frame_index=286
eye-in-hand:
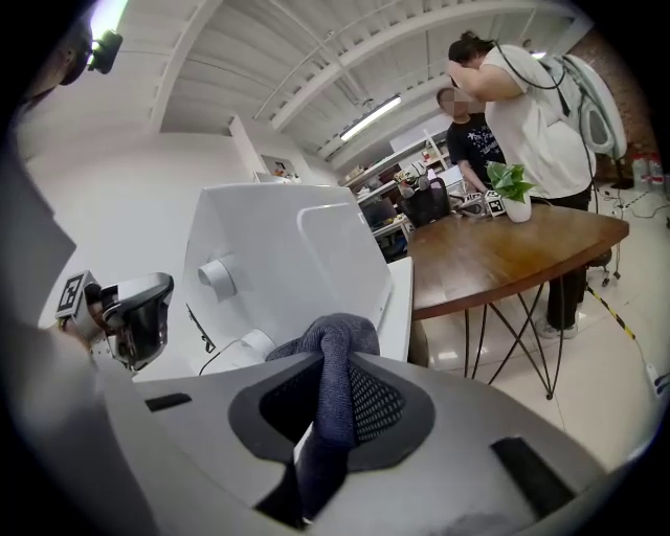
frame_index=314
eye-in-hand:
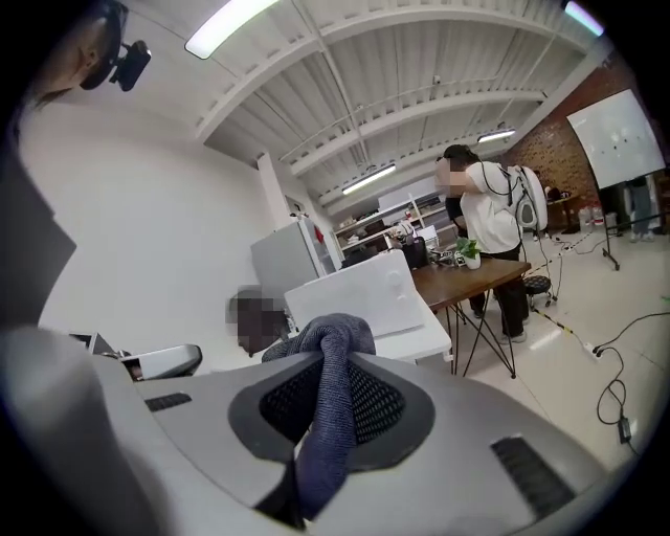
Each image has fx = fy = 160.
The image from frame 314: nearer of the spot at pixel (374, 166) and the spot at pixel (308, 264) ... The spot at pixel (308, 264)
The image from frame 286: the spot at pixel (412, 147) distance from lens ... 2.24 m
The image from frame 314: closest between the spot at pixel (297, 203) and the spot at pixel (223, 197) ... The spot at pixel (223, 197)
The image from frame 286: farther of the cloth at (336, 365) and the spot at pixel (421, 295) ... The spot at pixel (421, 295)
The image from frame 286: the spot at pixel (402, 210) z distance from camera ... 1.59 m
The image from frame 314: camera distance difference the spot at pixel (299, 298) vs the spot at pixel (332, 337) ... 0.45 m
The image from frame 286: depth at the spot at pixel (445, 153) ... 2.09 m
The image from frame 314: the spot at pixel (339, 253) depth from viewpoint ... 3.78 m
